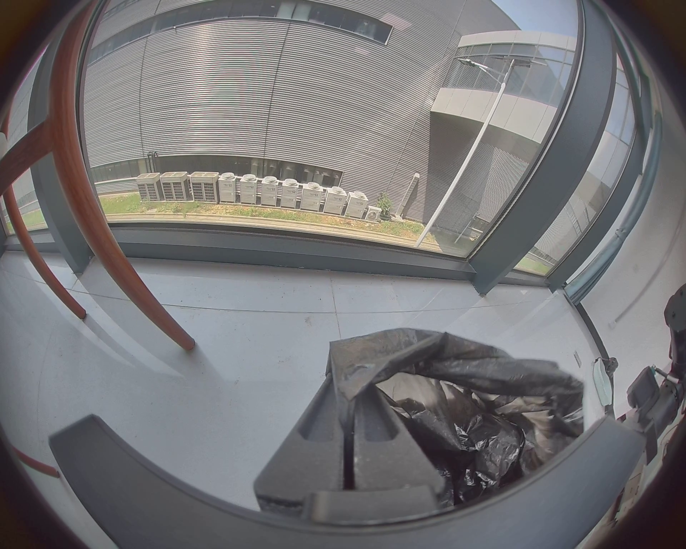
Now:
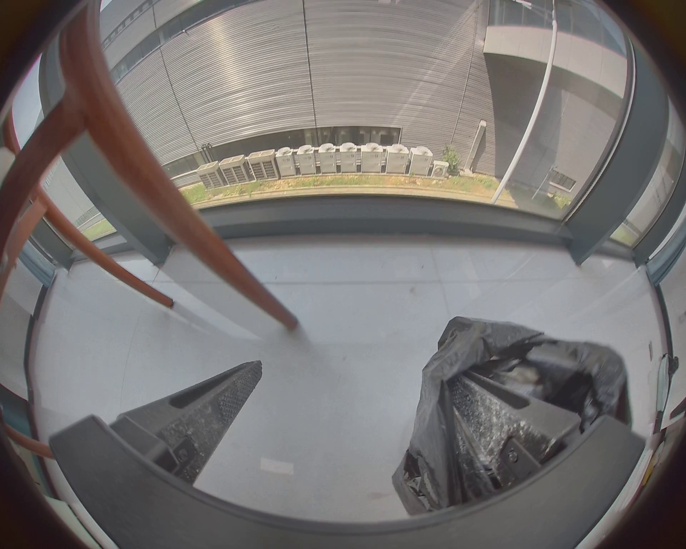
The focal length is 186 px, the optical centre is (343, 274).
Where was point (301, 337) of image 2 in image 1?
[197, 359]
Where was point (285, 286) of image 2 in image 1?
[188, 310]
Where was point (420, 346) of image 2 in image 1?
[311, 372]
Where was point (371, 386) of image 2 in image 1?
[262, 409]
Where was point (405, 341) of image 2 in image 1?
[296, 367]
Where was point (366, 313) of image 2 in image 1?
[261, 340]
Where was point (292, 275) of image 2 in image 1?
[196, 300]
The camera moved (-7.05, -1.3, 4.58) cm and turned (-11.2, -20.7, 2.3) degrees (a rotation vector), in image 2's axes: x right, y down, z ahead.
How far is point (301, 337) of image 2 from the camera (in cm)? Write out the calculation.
Match in image 1: (197, 359)
Lens distortion: too large to triangulate
Estimated depth ≈ 33.1 cm
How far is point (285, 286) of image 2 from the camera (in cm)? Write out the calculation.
Match in image 1: (188, 310)
Lens distortion: too large to triangulate
Estimated depth ≈ 38.8 cm
